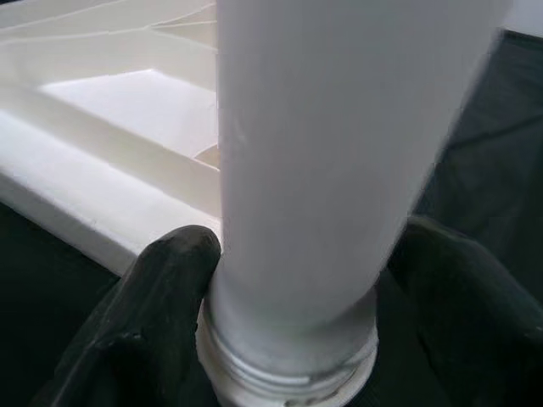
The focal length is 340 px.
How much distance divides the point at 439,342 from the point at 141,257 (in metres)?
0.061

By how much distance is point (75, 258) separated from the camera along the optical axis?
0.151m

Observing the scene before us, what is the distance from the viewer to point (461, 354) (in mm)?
63

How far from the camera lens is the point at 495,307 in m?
0.058

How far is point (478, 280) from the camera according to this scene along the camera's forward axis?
62mm

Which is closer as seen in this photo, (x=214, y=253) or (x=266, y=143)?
(x=266, y=143)

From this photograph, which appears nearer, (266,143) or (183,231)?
(266,143)

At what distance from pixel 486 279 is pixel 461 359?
0.051 ft

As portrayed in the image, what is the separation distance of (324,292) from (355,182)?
0.024 m

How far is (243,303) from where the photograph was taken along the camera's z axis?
7.2 cm

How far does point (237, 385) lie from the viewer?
77 mm

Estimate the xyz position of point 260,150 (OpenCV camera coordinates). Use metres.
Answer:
(-0.002, -0.008, 0.054)

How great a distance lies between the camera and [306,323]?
0.071 metres

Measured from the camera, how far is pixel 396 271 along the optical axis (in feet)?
0.263

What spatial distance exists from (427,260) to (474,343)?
0.055ft

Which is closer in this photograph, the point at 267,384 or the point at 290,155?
the point at 290,155

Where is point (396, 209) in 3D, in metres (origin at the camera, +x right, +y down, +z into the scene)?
(0.022, 0.002, 0.062)

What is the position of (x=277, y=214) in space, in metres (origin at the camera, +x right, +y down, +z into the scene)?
(0.001, 0.002, 0.057)

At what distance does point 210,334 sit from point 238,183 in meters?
0.041

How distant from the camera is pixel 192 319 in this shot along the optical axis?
6.7 cm

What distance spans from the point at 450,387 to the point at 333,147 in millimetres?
51
